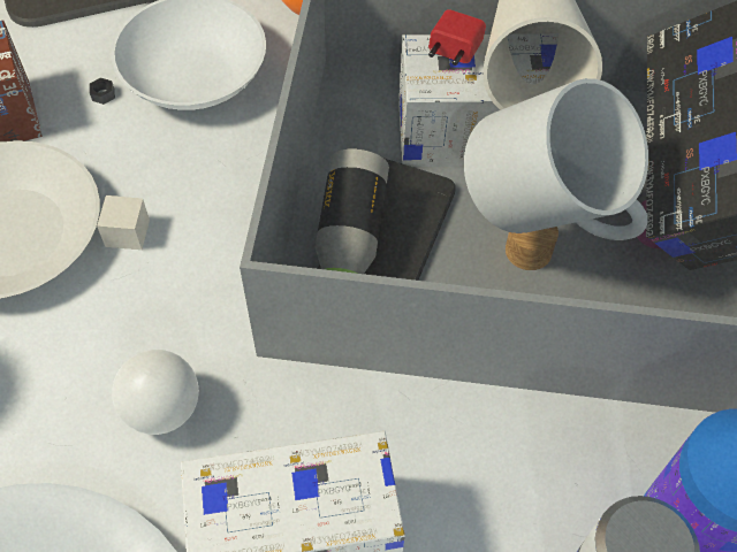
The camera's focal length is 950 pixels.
Q: Am I right that the ball at x=154, y=391 is closer to the camera than the spot at x=709, y=304, or not? Answer yes or no.
A: yes
Q: How far is the block at x=123, y=222 from me, looking through this camera? Roughly is fine. Write numbers in words.
A: seven hundred twelve millimetres
Q: So which is further, the cylinder at x=531, y=248 or the spot at x=331, y=470?
A: the cylinder at x=531, y=248
Q: Give me the range from the camera to the spot at x=291, y=366. Roughly is fine. Write numbers in words.
A: six hundred eighty-three millimetres
Q: Can you tell how far the charger at x=456, y=37 is from the camera? Roughly is fine. Write numbers in words.
A: seven hundred nine millimetres
Q: Depth to the spot at x=625, y=265, please. Roughly is fine. Write numbers in words.
A: seven hundred twenty-eight millimetres
Q: Estimate depth: the spot at x=423, y=367. Roughly is fine. Write numbers in words.
A: six hundred sixty-seven millimetres
Q: Is the spot at x=698, y=212 out past 900 millimetres from the camera? Answer yes or no.
A: no
